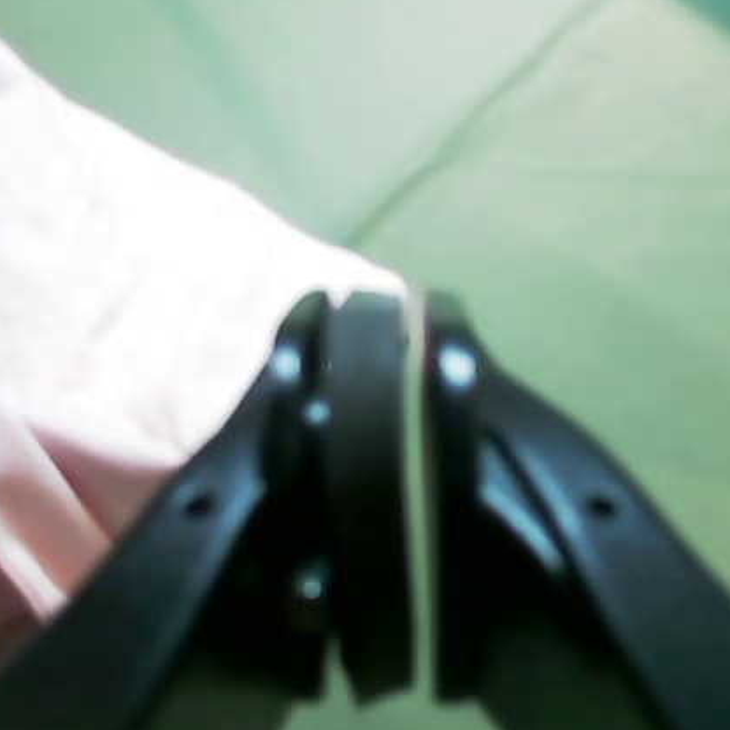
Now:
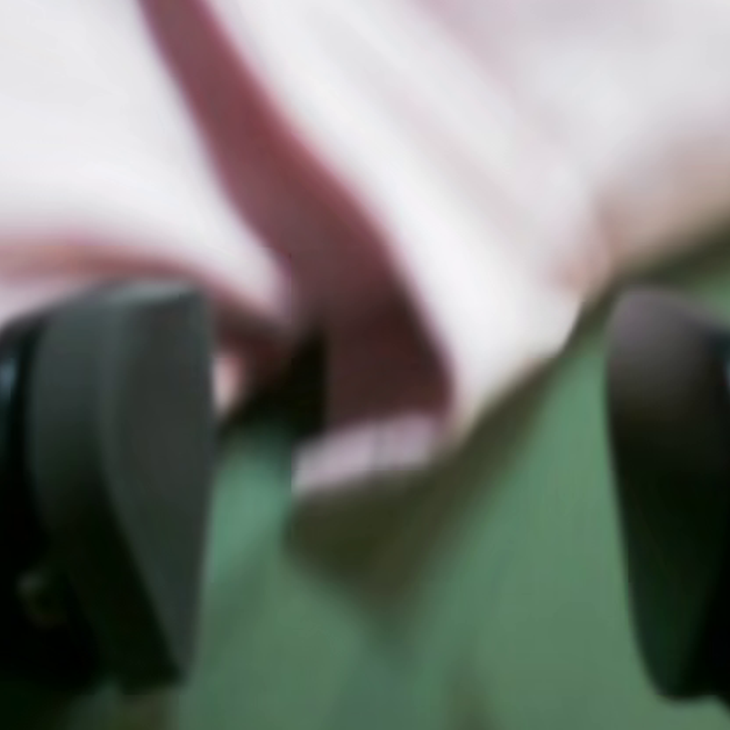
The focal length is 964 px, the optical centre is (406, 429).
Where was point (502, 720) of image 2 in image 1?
out of view
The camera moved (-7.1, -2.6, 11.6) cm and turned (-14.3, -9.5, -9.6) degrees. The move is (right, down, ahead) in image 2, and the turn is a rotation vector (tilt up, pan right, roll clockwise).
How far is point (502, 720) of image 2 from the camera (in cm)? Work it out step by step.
Match in image 1: out of view, so can't triangulate
Depth ~ 15.9 cm
